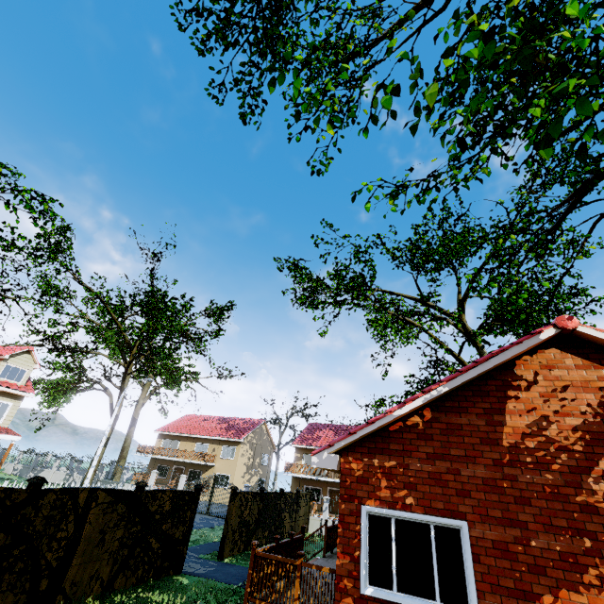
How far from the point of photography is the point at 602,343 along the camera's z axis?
21.2 ft

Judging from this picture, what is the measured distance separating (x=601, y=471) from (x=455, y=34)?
7.74 m

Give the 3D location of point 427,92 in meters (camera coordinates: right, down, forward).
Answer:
(1.27, -2.11, 3.04)

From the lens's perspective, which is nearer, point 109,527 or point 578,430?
point 578,430

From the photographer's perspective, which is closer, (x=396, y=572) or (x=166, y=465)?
(x=396, y=572)

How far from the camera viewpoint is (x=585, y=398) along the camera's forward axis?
6.18 m

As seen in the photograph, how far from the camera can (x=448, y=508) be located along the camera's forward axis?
19.7 feet

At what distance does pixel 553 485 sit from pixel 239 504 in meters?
12.7

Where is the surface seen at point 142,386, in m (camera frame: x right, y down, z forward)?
(-22.95, 12.19, 43.59)

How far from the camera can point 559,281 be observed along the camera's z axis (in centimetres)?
953

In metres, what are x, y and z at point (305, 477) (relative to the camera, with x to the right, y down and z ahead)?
(0.33, 17.44, 30.09)

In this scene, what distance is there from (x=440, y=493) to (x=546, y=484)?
1.92 meters

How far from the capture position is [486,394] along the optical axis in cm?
679

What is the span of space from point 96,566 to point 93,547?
515 millimetres

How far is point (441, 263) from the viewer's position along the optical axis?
2747cm

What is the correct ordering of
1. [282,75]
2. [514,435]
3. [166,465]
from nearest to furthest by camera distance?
[282,75], [514,435], [166,465]

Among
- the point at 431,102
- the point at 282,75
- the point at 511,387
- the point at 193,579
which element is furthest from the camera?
the point at 193,579

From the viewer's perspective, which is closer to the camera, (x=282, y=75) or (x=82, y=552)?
(x=282, y=75)

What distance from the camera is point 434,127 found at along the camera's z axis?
5762 millimetres

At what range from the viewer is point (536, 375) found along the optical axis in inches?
262

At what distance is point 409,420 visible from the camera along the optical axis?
7.02 m

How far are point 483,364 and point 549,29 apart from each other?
5.84m

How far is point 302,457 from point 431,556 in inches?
1221
